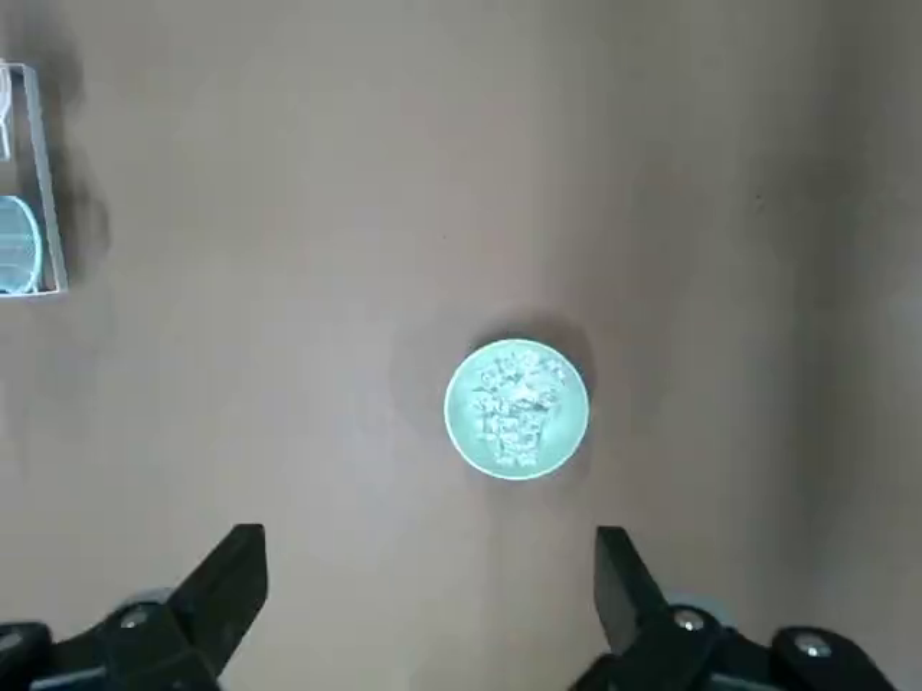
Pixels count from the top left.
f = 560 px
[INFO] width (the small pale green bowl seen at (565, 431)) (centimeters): 14
